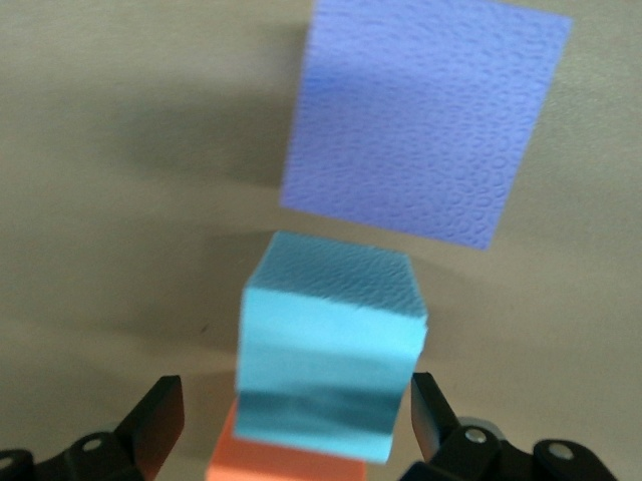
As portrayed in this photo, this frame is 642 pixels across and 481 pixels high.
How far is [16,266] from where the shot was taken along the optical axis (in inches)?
7.49

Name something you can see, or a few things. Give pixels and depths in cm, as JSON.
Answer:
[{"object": "blue block", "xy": [331, 351], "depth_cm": 12.4}]

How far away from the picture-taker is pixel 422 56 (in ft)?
0.303

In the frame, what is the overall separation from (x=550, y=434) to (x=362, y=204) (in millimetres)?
183

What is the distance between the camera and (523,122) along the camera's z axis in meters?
0.096

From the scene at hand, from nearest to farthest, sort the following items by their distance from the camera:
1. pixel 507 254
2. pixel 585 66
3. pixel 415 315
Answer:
pixel 415 315 → pixel 585 66 → pixel 507 254

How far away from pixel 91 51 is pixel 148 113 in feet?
0.103

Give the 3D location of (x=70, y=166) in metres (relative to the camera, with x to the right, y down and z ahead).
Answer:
(-0.112, -0.034, 0.171)

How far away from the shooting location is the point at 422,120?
9.7cm

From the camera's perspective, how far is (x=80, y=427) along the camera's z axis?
0.224 meters

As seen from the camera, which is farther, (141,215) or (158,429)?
(141,215)

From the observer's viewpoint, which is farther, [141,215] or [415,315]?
[141,215]

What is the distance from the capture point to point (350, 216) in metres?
0.107

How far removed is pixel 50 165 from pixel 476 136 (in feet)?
0.580

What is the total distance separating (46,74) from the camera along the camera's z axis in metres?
0.158

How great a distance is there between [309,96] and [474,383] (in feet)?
0.543

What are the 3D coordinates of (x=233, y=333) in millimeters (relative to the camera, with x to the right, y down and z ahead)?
(-45, 46, 194)

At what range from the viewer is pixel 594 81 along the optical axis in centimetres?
14.5
